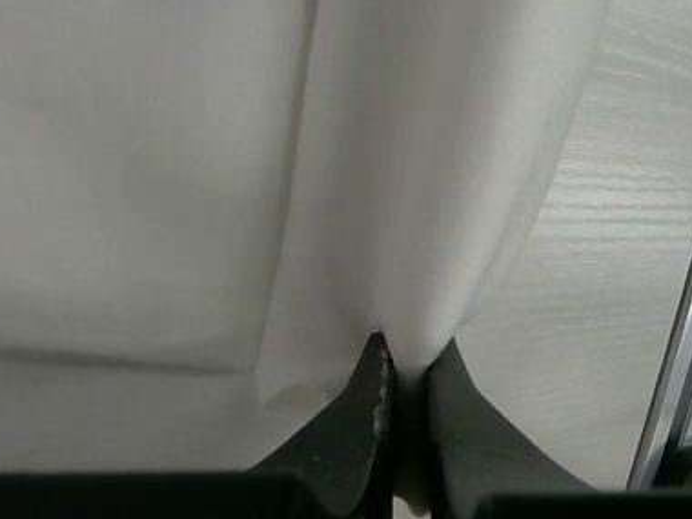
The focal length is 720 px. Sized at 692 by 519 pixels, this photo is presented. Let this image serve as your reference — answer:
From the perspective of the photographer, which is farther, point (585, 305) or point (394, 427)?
point (585, 305)

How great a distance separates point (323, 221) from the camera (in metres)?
0.15

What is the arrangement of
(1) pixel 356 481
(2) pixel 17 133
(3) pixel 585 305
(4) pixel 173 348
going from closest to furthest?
(1) pixel 356 481 < (2) pixel 17 133 < (4) pixel 173 348 < (3) pixel 585 305

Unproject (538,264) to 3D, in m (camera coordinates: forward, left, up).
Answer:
(0.194, -0.053, -0.002)

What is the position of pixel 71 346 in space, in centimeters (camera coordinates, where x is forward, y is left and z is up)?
(14.6, 5.4, -1.7)

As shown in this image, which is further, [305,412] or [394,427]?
[305,412]

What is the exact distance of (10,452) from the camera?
0.486 feet

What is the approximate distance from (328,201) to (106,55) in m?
0.05

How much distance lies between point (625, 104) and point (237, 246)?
11.3cm

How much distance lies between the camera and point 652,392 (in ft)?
0.78

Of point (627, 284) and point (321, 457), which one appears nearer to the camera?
point (321, 457)

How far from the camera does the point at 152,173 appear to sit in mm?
141

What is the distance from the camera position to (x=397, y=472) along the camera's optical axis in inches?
3.20

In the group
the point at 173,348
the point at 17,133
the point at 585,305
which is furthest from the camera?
the point at 585,305

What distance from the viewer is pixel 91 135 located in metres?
0.13

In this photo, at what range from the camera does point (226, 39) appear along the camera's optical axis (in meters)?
0.14

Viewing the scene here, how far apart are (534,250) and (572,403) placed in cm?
6.0

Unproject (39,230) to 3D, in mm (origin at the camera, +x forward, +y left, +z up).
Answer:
(136, 56, 5)

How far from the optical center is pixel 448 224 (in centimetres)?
13.9

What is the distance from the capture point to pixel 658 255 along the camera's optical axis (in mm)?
216

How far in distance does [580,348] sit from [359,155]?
0.11 meters

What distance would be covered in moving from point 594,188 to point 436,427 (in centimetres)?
12.2
